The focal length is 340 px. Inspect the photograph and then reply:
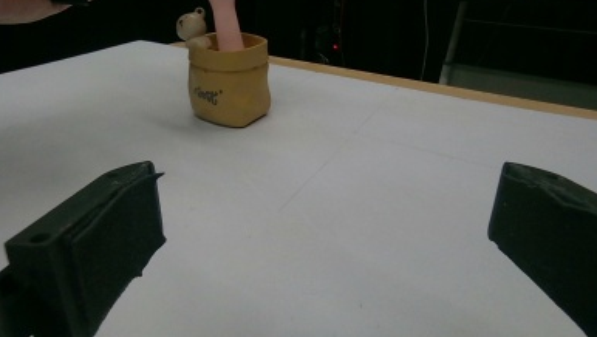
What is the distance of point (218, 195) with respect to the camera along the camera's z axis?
0.24 meters

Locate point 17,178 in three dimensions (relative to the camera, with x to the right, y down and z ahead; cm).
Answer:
(-22.1, 0.8, 26.1)

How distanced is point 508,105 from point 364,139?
19.4 centimetres

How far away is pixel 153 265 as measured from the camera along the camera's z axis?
19.1cm

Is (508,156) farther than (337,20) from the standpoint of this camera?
No

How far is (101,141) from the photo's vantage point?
0.31m

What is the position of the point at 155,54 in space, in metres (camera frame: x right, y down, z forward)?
(-0.239, -0.190, 0.554)

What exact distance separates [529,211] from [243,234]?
6.51 inches

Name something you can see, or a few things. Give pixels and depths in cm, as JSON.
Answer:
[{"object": "holder", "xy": [229, 78], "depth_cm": 30.4}, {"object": "brush handle", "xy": [220, 8], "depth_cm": 28.8}]

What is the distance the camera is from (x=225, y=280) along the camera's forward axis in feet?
0.60

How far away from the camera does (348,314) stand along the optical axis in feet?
0.55

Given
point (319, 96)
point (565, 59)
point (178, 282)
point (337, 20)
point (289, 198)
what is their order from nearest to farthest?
point (178, 282)
point (289, 198)
point (319, 96)
point (565, 59)
point (337, 20)

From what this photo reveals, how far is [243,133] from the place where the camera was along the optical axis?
0.33 metres

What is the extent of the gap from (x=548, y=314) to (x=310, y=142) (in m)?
0.21

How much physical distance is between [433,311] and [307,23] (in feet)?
6.11

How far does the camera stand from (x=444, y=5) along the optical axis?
1455 millimetres

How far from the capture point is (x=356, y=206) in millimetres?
235

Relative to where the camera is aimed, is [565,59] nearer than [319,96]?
No
